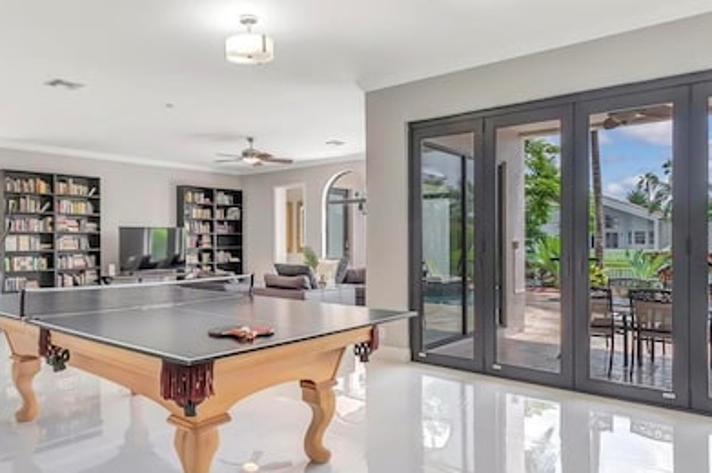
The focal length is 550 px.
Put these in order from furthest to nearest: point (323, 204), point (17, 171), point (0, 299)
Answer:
point (323, 204) → point (17, 171) → point (0, 299)

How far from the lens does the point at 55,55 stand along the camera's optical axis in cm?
451

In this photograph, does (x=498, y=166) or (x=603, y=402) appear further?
(x=498, y=166)

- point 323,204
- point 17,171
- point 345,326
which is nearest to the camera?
point 345,326

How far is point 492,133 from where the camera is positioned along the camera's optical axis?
4.96m

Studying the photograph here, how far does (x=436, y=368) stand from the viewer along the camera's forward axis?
5130 millimetres

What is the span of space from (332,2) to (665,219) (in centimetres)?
281

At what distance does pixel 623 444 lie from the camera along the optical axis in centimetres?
331

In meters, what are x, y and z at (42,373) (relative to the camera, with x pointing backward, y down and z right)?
(-4.65, 1.24, -2.82)

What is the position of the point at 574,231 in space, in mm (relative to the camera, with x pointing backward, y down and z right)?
(-4517, -28, 1718)

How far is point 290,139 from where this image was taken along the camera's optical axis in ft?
27.8

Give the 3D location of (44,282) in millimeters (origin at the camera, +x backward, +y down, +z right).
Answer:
(-8627, 772, -5162)

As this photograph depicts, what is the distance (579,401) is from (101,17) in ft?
14.6

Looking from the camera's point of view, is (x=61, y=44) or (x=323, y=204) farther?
(x=323, y=204)

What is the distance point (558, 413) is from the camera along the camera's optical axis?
3874 mm

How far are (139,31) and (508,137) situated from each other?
3.18m

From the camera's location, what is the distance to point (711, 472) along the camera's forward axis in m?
2.96

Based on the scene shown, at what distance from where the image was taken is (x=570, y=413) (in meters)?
3.88

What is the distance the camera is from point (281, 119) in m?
7.12

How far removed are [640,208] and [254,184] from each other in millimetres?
8664

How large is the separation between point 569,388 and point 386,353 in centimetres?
172

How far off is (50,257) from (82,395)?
5635mm

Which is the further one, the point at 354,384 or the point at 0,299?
the point at 354,384
